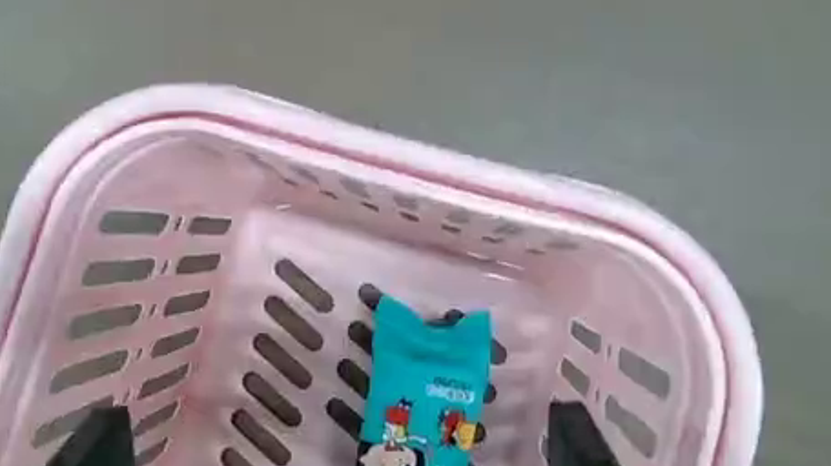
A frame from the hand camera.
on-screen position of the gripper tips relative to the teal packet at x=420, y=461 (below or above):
Above
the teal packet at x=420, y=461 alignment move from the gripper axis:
Right 2.2 cm, down 8.1 cm
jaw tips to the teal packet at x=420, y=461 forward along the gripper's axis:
12.0 cm
